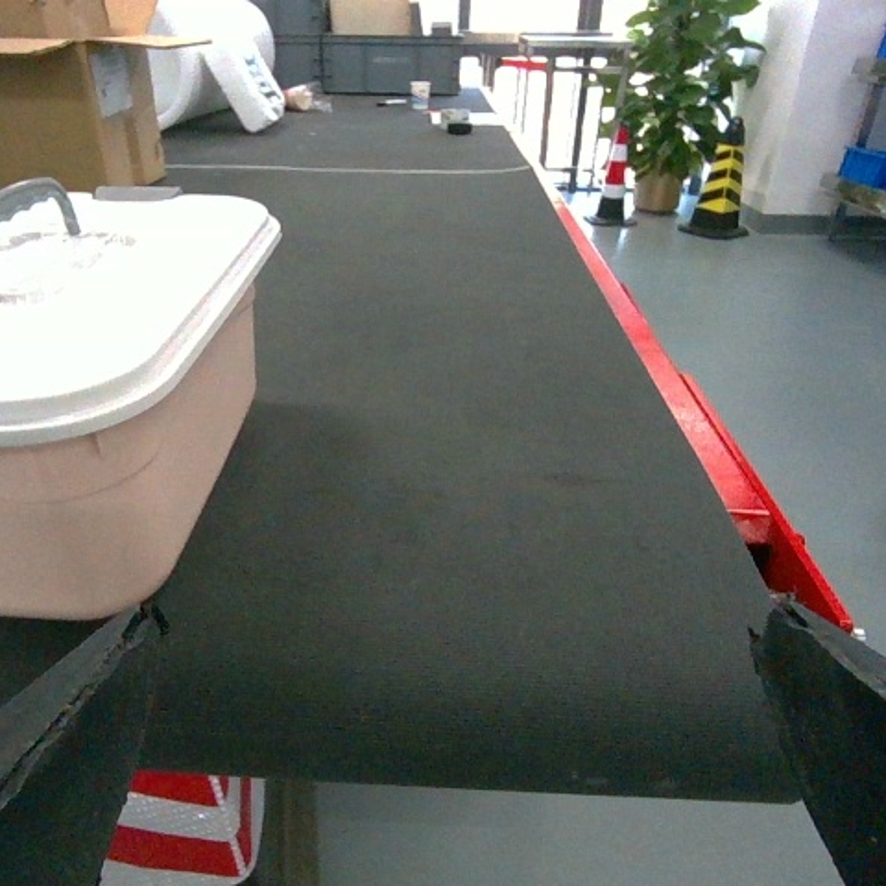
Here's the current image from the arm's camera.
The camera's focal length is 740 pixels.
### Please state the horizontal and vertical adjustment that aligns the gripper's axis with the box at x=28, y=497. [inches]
left: 7.0 inches; down: 4.5 inches

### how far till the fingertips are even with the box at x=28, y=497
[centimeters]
around 20.4 centimeters

